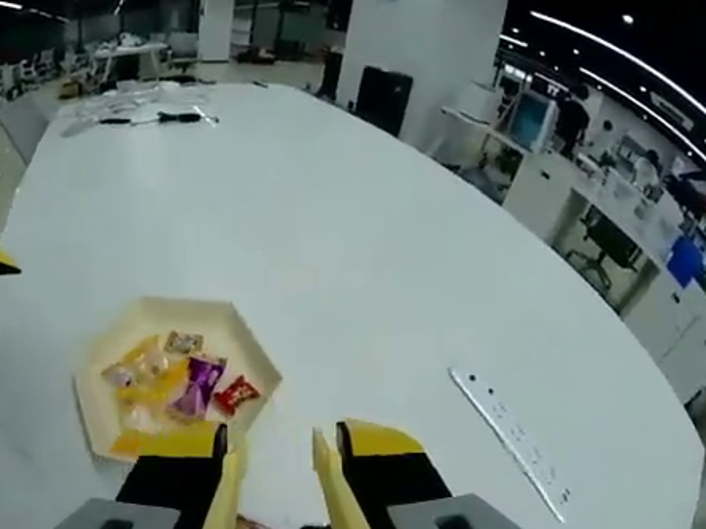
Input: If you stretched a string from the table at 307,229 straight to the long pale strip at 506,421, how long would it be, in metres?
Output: Roughly 0.439 metres.
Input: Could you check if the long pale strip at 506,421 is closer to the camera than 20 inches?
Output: Yes.
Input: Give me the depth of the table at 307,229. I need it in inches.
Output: 22.8 inches from the camera.
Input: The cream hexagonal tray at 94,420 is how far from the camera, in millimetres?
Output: Approximately 219 millimetres.
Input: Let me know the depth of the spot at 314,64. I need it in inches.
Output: I'd estimate 219.4 inches.
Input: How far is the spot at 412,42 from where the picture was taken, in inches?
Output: 89.4 inches.
